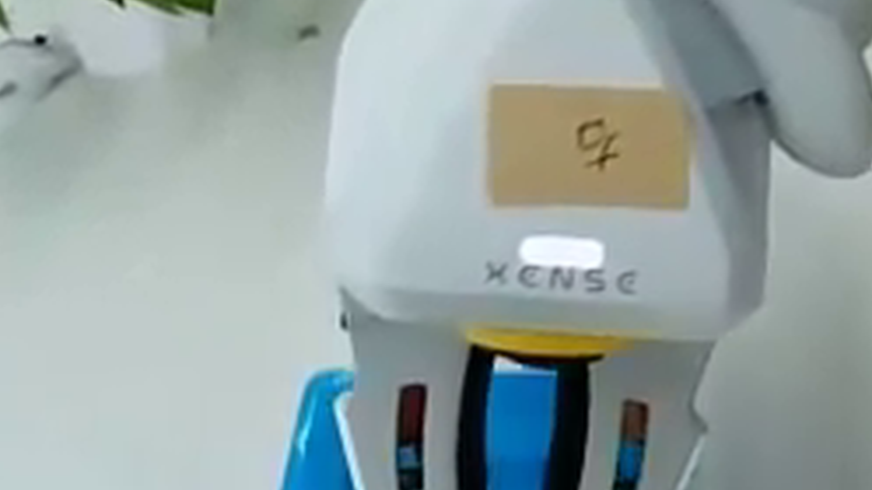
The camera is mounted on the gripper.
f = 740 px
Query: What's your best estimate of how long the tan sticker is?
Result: 2.5cm.
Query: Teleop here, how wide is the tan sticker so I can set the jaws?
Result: 1.5cm.
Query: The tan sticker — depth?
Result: 9.2cm.
